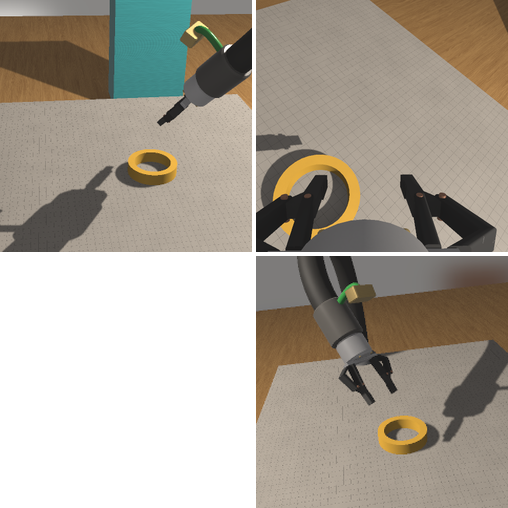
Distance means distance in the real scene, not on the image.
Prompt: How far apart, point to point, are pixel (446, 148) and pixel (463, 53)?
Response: About 178 cm.

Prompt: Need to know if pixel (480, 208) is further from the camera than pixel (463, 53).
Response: nope

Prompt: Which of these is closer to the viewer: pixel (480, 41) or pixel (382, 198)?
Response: I'd say pixel (382, 198).

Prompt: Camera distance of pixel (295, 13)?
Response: Close to 43 cm.

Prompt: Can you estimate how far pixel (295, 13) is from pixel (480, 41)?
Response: 203 cm or so.

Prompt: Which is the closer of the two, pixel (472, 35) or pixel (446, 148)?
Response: Looks like pixel (446, 148).

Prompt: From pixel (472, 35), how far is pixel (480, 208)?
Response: Close to 212 cm.

